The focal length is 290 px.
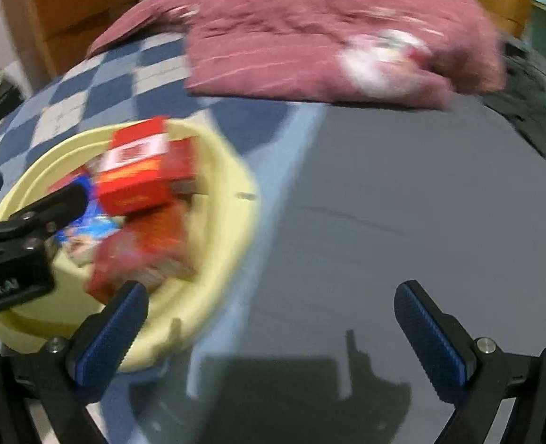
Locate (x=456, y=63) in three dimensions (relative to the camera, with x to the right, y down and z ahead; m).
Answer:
(0.285, -0.238, 0.333)

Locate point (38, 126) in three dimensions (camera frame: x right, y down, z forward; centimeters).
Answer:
(-39.7, -15.2, 35.2)

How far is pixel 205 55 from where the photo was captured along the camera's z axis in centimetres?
36.3

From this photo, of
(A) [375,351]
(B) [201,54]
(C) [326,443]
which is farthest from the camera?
(B) [201,54]

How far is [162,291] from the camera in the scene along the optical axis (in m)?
0.173

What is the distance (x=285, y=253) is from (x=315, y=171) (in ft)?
0.318

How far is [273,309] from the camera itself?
0.201 metres

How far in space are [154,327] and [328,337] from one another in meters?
0.114

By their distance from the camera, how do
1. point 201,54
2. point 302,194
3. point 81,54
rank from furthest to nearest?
point 81,54 → point 201,54 → point 302,194

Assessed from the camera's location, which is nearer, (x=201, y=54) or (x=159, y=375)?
(x=159, y=375)

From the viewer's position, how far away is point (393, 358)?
0.573ft

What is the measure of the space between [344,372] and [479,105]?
476 millimetres

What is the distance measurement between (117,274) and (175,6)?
0.671 metres

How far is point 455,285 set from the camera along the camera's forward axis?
20.3 centimetres

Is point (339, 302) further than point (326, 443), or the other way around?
point (339, 302)

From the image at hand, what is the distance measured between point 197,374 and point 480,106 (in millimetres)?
541

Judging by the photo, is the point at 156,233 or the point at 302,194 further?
the point at 302,194

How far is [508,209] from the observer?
24.4 cm

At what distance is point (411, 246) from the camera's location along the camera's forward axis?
0.228 metres

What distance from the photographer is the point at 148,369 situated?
166 millimetres

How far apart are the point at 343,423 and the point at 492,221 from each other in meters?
0.236

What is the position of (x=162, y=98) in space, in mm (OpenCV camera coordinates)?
(-164, -179, 380)

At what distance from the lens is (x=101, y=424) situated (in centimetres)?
13.6
